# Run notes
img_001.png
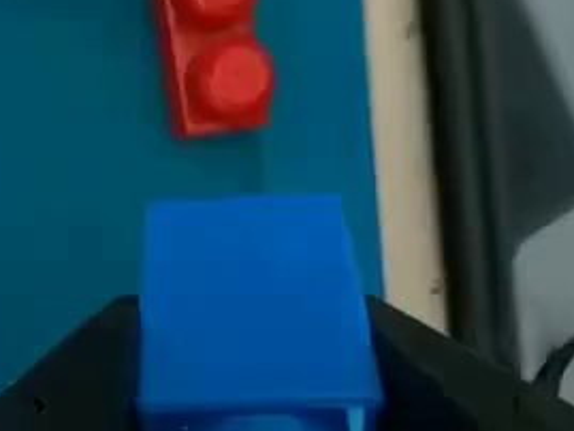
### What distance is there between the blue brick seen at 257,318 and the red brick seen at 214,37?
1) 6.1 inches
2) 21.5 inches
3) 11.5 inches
1)

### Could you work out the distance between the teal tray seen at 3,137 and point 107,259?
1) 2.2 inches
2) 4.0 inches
1)

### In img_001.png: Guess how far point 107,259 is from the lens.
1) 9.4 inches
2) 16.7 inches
1)

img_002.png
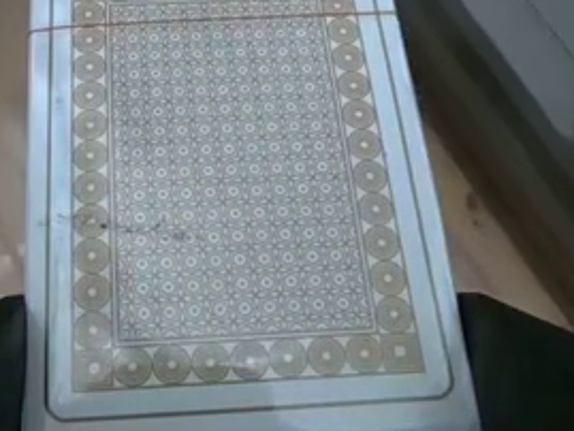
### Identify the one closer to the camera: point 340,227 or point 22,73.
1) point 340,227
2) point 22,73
1)

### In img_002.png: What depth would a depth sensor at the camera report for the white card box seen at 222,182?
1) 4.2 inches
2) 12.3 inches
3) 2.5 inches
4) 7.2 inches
1)

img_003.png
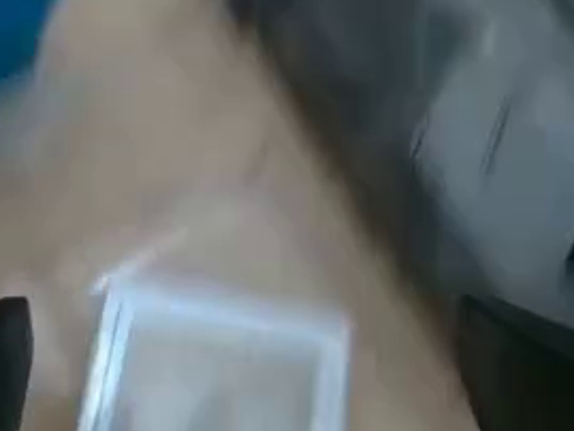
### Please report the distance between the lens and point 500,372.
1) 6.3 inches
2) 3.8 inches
2)

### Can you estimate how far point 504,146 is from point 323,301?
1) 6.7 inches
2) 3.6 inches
2)

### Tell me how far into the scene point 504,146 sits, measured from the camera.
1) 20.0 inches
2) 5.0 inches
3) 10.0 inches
3)

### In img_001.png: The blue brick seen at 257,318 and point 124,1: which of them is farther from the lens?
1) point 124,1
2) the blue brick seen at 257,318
1)

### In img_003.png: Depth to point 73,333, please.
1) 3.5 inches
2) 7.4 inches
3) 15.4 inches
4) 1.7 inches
2)

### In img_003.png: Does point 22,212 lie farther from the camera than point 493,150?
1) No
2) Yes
1)

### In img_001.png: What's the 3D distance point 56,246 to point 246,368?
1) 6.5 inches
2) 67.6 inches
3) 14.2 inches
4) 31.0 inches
1)

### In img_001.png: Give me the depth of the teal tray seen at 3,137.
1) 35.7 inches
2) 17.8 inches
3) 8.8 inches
3)

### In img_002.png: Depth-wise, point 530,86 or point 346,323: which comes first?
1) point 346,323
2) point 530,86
1)

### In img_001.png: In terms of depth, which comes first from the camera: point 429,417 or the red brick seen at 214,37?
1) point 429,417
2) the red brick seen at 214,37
1)

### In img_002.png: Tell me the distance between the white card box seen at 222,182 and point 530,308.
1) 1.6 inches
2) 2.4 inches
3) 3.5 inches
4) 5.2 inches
4)

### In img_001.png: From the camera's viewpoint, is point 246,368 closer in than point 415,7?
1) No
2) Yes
2)

